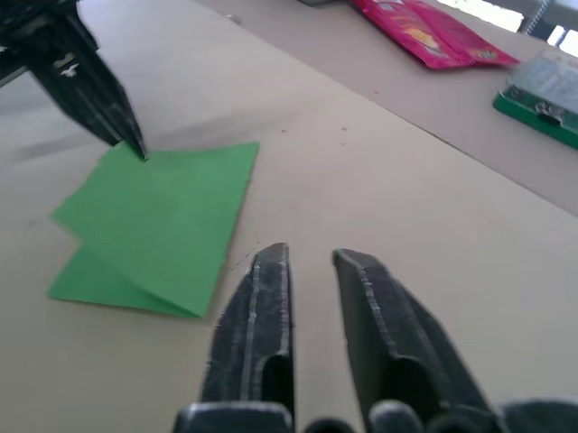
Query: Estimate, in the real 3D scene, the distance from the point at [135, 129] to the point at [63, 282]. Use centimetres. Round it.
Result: 9 cm
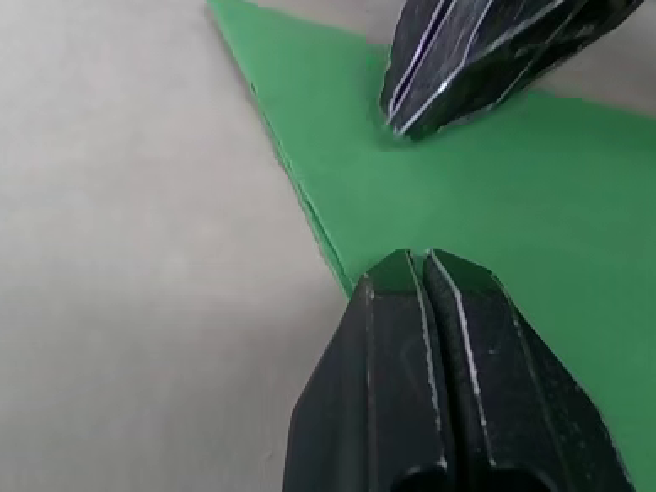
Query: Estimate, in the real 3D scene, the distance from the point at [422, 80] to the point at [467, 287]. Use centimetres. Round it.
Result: 4 cm
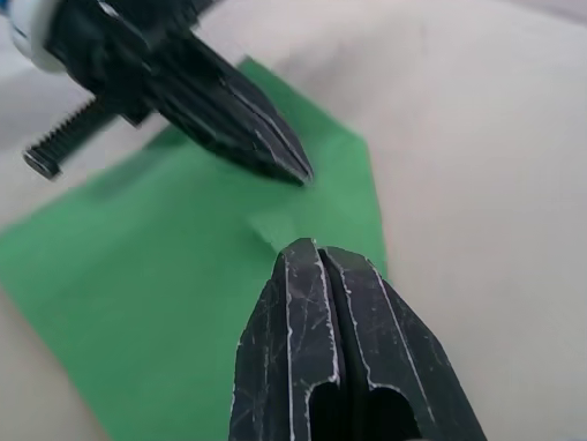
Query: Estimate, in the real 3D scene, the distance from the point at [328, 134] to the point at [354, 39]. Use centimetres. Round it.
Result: 9 cm
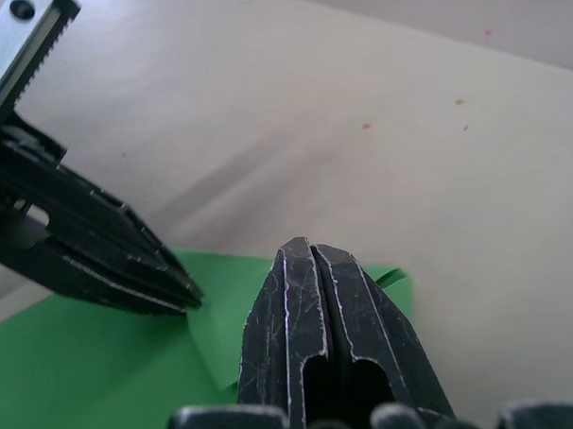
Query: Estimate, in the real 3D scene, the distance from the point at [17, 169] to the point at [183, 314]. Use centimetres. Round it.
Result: 7 cm
